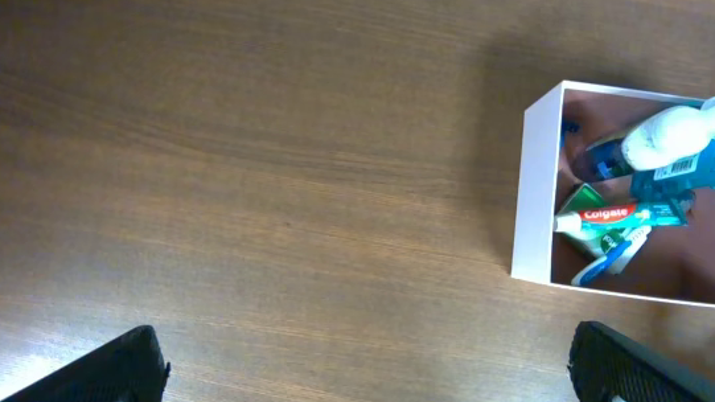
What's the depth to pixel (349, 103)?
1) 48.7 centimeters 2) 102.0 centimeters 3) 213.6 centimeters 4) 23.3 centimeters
1
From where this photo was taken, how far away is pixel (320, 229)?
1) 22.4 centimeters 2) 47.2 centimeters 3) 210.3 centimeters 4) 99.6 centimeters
2
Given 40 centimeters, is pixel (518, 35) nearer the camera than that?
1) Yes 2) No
2
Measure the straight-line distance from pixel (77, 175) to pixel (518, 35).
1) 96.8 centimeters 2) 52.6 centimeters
2
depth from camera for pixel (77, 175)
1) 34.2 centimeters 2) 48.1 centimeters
2
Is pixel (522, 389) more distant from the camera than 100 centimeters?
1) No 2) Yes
1
